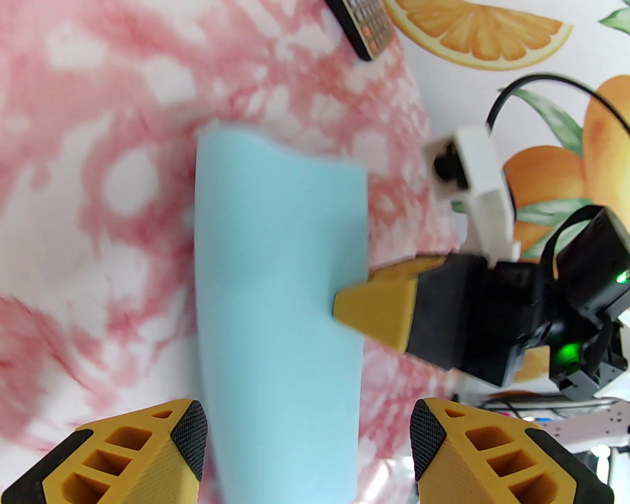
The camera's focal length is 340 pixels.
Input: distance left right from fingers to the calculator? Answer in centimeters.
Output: Right by 8.1 cm
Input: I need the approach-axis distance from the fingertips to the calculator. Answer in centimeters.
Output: 30.0 cm
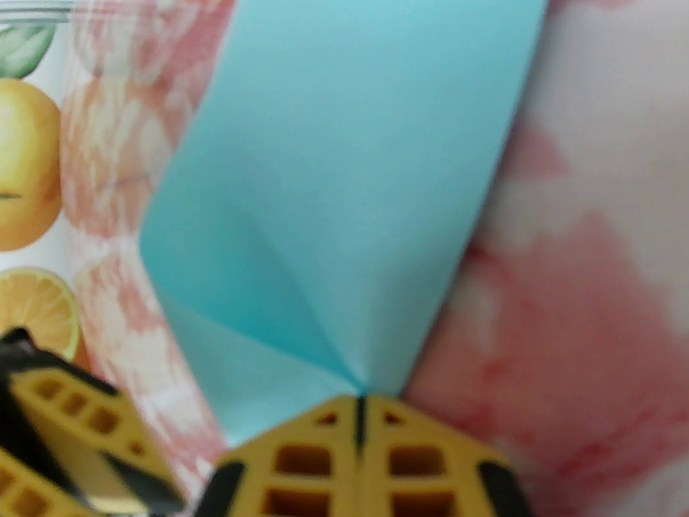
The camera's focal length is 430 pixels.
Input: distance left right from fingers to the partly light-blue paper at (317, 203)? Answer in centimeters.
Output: Left by 1.3 cm
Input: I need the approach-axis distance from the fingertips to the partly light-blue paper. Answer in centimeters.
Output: 2.7 cm
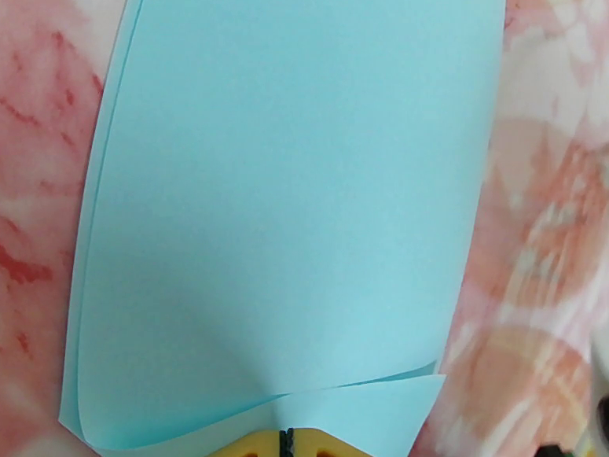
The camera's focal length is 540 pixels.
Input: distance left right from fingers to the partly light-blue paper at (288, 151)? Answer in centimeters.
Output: Right by 0.7 cm
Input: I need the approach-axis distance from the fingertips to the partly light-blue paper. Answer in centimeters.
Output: 1.6 cm
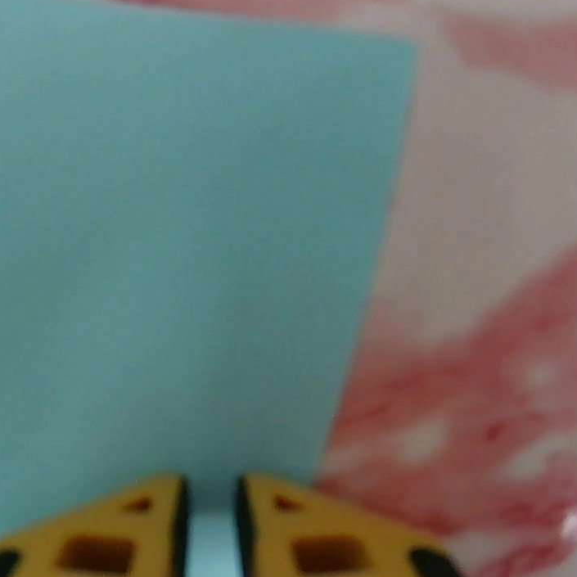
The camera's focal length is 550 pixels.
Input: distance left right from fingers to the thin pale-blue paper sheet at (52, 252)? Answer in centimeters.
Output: Left by 3.0 cm
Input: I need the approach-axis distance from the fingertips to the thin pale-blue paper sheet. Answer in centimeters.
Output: 2.1 cm
